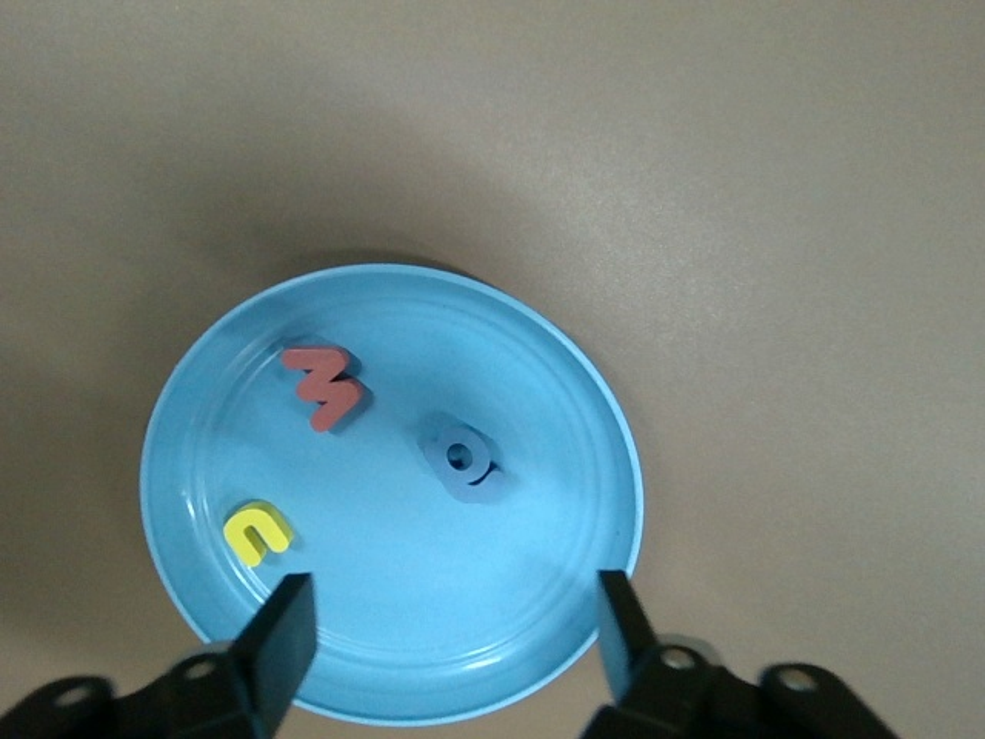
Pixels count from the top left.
Moving the yellow letter @ (x=257, y=533) toward the sky blue plate @ (x=539, y=385): is that a move to the left or to the right in this view?
Answer:
right
Fingers open to 4 cm. Is the yellow letter @ (x=257, y=533) narrow enough for them? (Y/N)
Answer:
Y
Direction check: does moving the yellow letter @ (x=257, y=533) to the blue-grey letter @ (x=457, y=459) mean going left or right in the image?
Answer:
right
Is the red letter @ (x=322, y=388) to the right of the sky blue plate @ (x=539, y=385) or to the left of it, in the image?
Answer:
left
On the screen, which way vertically is the sky blue plate @ (x=539, y=385) from the yellow letter @ (x=257, y=533)? Up or down?
Answer:
up
Tell me whether the yellow letter @ (x=257, y=533) needs to go down or up in the image to reach the red letter @ (x=322, y=388).
Answer:
up
